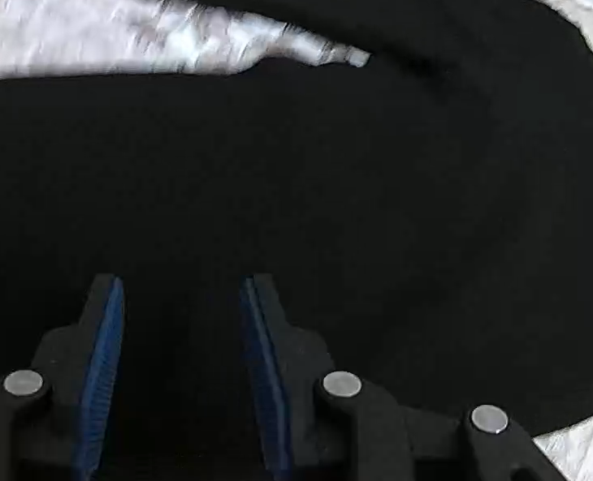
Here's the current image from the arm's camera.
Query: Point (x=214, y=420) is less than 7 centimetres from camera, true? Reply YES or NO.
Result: NO
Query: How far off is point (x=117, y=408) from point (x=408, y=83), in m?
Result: 0.227 metres
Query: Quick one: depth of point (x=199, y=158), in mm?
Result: 192 millimetres
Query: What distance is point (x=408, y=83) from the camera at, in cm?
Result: 27.3 centimetres
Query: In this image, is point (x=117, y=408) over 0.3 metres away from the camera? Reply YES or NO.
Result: NO
